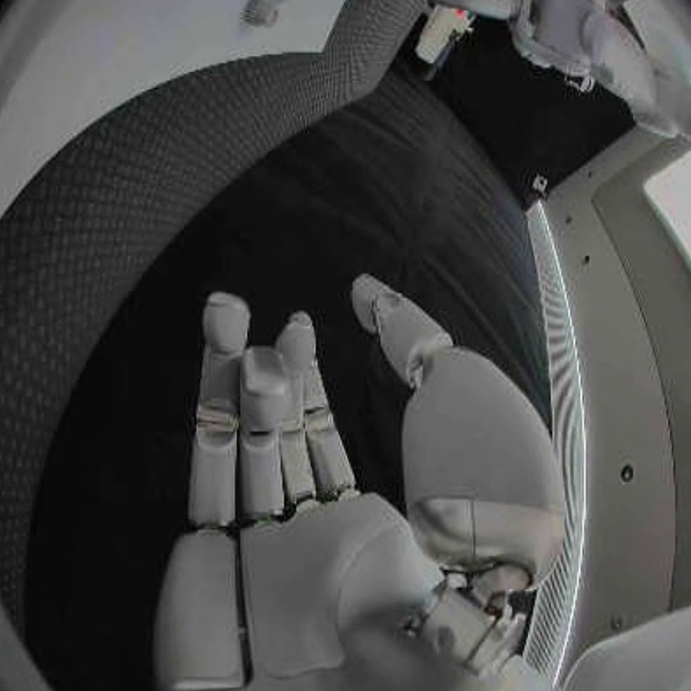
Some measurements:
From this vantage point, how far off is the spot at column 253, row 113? approximately 20.3 centimetres
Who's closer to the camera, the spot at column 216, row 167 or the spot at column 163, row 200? the spot at column 163, row 200
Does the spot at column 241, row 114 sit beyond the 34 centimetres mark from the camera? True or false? false
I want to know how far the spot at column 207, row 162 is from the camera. approximately 19.1 centimetres
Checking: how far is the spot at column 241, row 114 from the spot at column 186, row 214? approximately 10.2 centimetres
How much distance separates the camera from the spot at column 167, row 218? approximately 18.3 centimetres
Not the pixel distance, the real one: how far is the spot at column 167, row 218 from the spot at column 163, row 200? approximately 2.1 centimetres
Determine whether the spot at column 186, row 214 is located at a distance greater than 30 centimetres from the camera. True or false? false
